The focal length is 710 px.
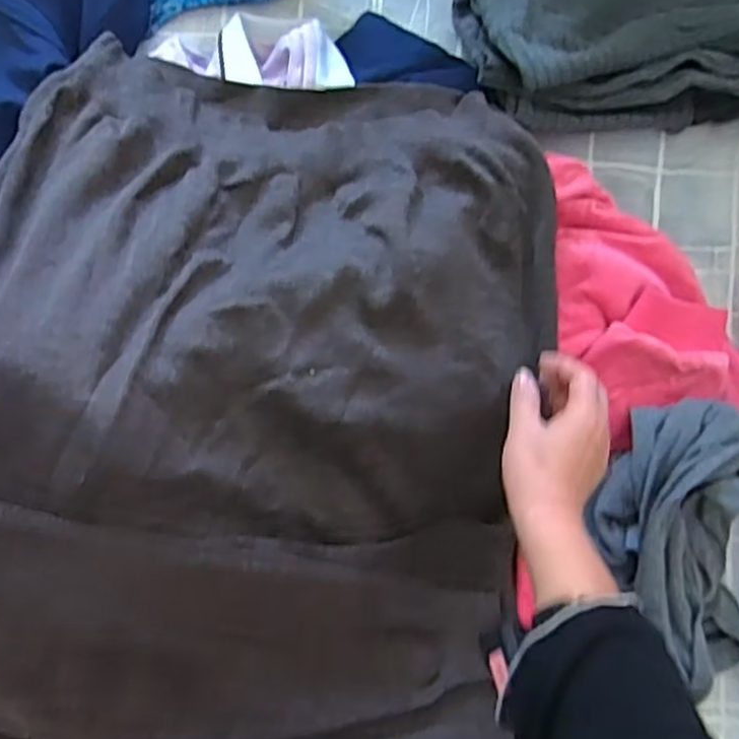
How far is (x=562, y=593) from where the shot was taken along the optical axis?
404 millimetres

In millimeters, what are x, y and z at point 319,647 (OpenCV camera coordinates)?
(-38, 206, 530)

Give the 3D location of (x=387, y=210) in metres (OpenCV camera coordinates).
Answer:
(0.013, -0.120, 0.535)

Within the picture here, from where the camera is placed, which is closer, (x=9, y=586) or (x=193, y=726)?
(x=9, y=586)

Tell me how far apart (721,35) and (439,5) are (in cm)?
24.5

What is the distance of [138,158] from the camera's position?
0.530m

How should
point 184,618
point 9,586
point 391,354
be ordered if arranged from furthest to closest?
1. point 391,354
2. point 184,618
3. point 9,586

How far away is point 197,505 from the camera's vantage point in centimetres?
46.1

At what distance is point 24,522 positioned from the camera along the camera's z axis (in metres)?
0.393

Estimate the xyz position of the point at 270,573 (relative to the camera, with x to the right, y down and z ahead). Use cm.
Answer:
(-6.7, 13.7, 48.2)

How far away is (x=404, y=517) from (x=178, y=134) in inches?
13.66

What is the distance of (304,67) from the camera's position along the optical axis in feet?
1.890

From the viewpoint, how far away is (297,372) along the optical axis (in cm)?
49.8

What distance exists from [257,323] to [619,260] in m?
0.313

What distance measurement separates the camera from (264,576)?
47.9 cm

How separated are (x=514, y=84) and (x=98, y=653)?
20.66 inches

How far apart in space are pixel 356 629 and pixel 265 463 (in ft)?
0.515

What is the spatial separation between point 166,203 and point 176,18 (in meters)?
0.229

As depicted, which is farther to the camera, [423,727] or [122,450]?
[423,727]

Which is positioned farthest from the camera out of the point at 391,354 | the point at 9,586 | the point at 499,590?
the point at 499,590

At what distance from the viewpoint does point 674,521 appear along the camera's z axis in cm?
55.9

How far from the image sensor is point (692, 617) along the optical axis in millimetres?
554

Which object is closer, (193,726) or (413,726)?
(193,726)
